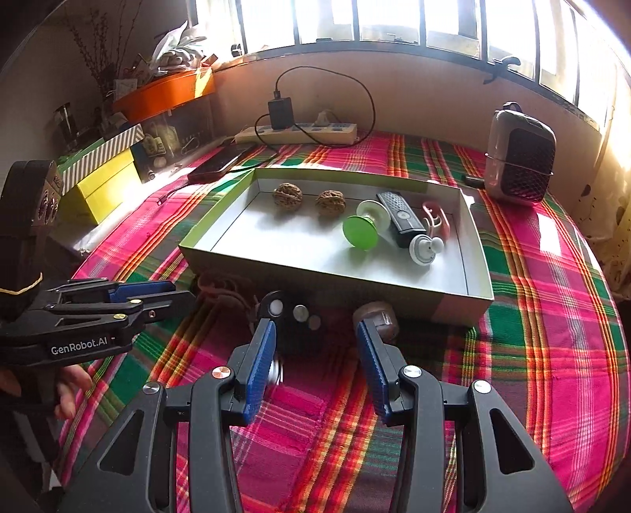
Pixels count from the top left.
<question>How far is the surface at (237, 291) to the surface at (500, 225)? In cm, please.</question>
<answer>Roughly 29.5 cm.</answer>
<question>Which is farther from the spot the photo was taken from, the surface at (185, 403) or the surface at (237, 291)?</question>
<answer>The surface at (237, 291) is farther.</answer>
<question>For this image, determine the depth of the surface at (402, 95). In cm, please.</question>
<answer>Somewhere near 40.0 cm.</answer>
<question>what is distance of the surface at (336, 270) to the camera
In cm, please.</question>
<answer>It's about 19.7 cm away.</answer>
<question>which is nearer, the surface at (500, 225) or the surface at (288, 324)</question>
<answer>The surface at (288, 324) is closer to the camera.</answer>
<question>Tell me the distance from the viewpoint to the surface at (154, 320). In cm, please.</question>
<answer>12.8 cm from the camera.</answer>
